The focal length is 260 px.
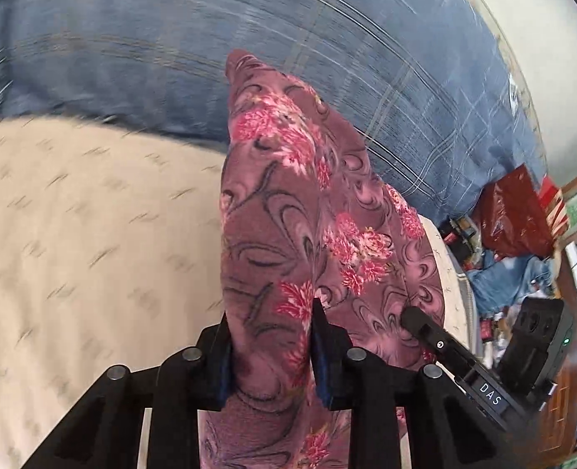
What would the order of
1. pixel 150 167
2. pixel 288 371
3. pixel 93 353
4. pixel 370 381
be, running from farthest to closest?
1. pixel 150 167
2. pixel 93 353
3. pixel 288 371
4. pixel 370 381

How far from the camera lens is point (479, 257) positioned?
20.70 inches

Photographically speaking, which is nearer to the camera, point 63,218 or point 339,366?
point 339,366

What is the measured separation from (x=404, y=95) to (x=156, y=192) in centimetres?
35.3

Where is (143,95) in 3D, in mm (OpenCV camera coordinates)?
(-162, -160, 226)

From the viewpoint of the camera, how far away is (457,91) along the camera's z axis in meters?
0.312

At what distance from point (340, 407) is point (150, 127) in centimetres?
32.4

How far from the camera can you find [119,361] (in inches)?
5.28

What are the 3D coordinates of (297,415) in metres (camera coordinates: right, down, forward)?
(0.004, 0.074, 0.087)

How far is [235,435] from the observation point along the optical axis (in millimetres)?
80

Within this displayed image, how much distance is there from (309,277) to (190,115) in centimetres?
26.3

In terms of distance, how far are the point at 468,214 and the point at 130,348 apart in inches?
28.51

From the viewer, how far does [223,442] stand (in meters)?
0.080

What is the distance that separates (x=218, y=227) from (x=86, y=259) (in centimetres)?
12.9

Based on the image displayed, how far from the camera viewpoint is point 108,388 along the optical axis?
0.176 feet

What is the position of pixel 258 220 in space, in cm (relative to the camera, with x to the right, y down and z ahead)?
(-1.1, -0.5, 9.5)

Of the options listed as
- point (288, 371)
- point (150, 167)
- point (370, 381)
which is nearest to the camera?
point (370, 381)

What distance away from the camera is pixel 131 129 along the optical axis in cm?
24.2

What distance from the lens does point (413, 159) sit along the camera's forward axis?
39.3 cm

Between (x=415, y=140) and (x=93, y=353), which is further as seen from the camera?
(x=415, y=140)

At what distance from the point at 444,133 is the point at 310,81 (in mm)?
265

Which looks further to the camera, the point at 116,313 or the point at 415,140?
the point at 415,140

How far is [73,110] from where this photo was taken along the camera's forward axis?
201 millimetres
